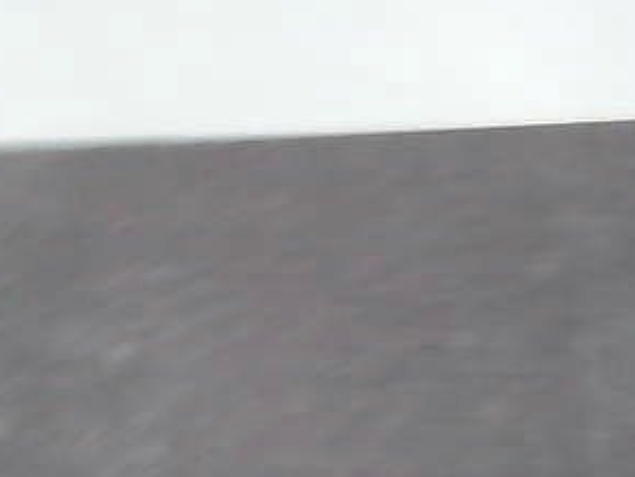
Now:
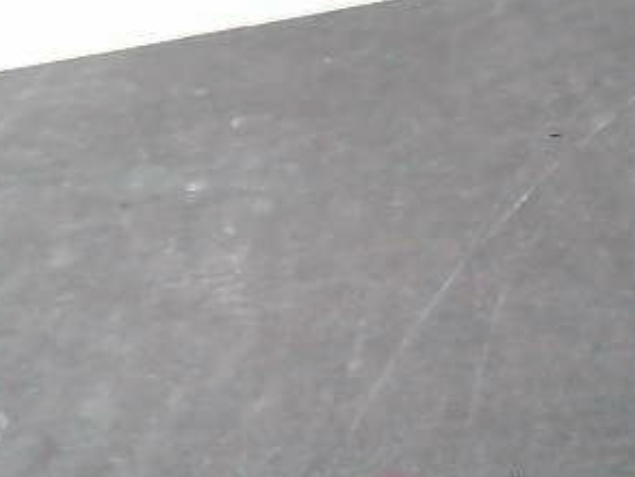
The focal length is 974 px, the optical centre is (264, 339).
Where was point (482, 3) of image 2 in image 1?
[378, 163]
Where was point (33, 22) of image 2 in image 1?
out of view
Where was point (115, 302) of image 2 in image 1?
out of view
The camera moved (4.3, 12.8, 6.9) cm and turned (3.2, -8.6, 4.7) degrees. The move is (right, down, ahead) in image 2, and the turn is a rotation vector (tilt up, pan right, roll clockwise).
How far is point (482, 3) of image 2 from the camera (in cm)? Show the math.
Match in image 1: (378, 163)
Lens distortion: small
Corrected for the turn = (378, 163) rotated by (-3.2, 8.6, -4.7) degrees = (515, 200)
Shift in y = 200 - 3 = 197 px
Pixels from centre = 200 - 339 = -139 px
Depth = (focal length × move down - pixels from centre × move ahead) / shift = (974 × 12.8 - (-139) × 6.9) / 197 = (12467.2 - (-959.1)) / 197 = 13426.3 / 197 = 68.2 cm
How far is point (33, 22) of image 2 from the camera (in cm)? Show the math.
Match in image 1: out of view, so can't triangulate
Depth ≈ 76.9 cm
